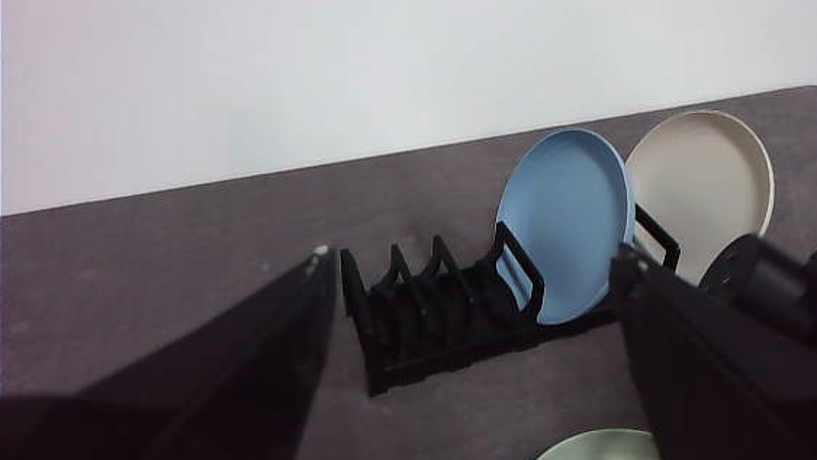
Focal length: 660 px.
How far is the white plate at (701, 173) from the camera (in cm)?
75.2
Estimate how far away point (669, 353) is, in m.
0.104
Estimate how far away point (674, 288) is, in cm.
10.9
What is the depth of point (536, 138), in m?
1.019
